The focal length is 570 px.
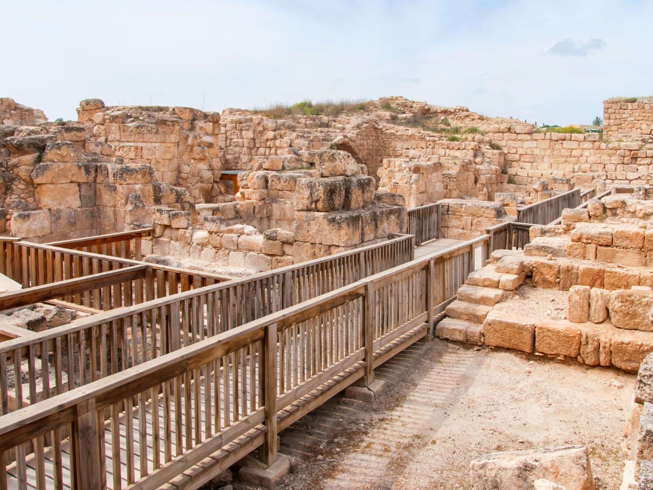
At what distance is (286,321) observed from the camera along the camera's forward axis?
380cm

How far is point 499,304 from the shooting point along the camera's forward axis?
635cm

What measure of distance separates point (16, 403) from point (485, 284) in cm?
497

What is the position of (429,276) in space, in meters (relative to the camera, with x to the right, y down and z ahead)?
(1.07, 0.33, 5.92)

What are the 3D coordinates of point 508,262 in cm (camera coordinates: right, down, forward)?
(224, 22, 701)

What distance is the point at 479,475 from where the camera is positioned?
296 centimetres

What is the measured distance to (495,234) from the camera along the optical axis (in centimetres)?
886

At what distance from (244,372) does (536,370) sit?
3.08 m

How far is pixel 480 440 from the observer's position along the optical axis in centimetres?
399

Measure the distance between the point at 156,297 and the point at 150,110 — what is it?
12070mm

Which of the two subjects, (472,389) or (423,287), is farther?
(423,287)

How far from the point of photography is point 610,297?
5.43 m

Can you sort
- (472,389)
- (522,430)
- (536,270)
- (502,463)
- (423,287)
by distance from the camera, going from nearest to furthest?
(502,463) < (522,430) < (472,389) < (423,287) < (536,270)

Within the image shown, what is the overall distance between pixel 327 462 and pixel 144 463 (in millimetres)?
1357

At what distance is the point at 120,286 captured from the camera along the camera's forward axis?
559 centimetres

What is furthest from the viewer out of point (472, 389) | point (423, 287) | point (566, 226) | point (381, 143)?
point (381, 143)

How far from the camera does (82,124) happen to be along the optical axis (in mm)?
16312

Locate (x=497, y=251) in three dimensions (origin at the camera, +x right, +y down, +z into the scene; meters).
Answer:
(2.35, 0.09, 7.82)

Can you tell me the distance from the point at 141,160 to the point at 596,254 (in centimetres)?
1178

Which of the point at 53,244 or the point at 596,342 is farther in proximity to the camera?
the point at 53,244

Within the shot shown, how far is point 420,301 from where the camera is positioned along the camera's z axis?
5906 mm

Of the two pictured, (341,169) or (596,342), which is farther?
(341,169)

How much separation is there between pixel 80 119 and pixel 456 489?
16768 mm
